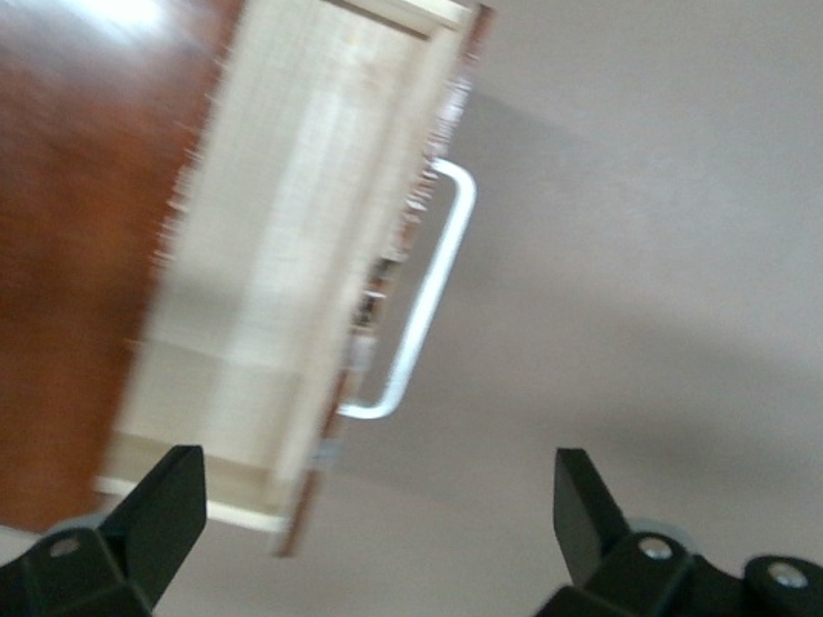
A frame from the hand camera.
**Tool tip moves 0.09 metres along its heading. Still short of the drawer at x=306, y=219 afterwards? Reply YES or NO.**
YES

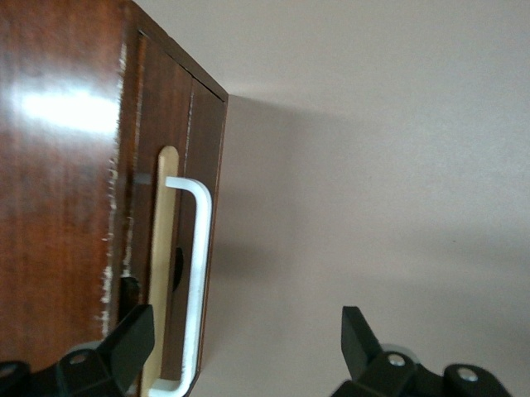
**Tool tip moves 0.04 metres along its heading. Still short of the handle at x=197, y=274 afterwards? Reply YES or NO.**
YES

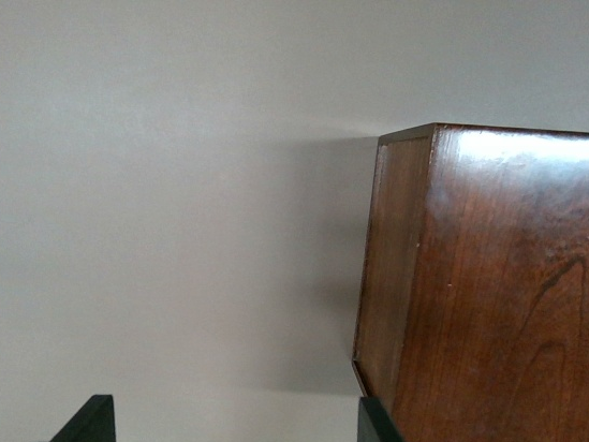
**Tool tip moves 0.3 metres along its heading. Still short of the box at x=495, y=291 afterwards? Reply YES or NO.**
NO

